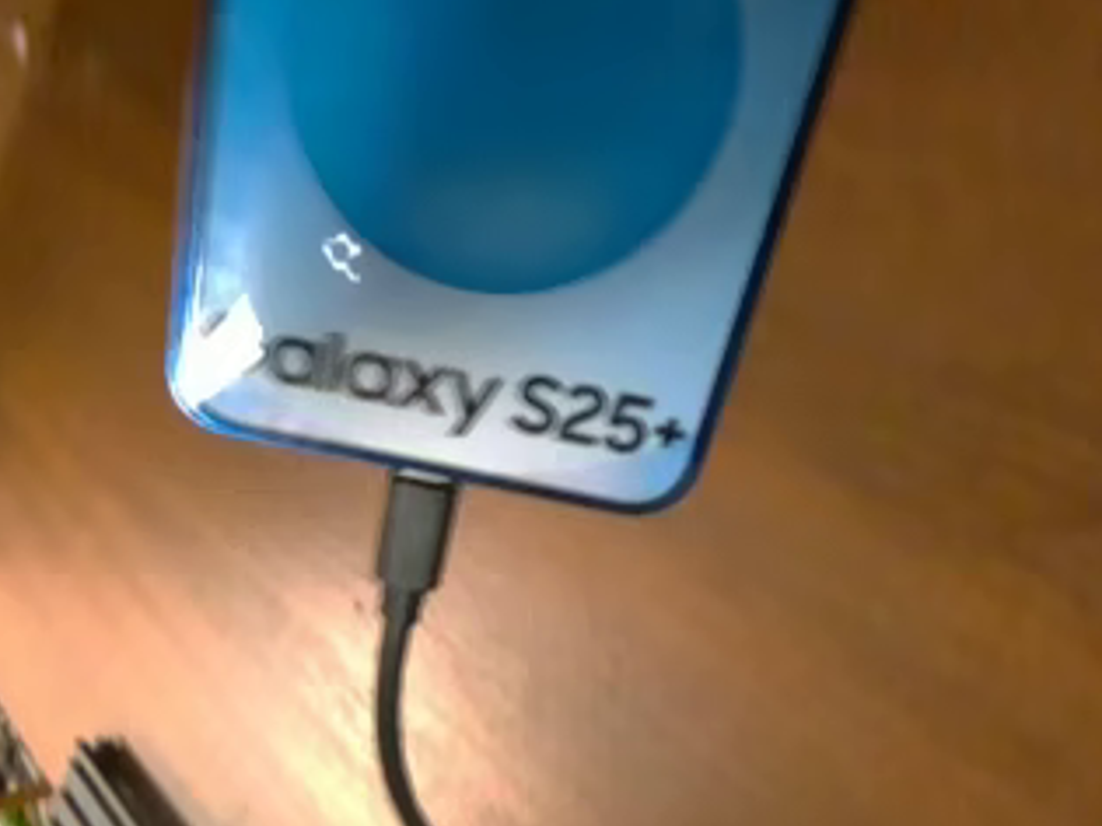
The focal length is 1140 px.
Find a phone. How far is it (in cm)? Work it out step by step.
Location: (505, 99)
Edges: (193, 123), (782, 211)
Span in pixels = sqrt((782 - 193)^2 + (211 - 123)^2) = 596 px
Actual span: about 7.4 cm
Depth = focal length * actual span / span in pixels = 1140 * 7.4 / 596 = 14.2 cm
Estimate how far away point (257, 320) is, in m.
0.153
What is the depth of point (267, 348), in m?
0.155
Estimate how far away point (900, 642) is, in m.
0.344
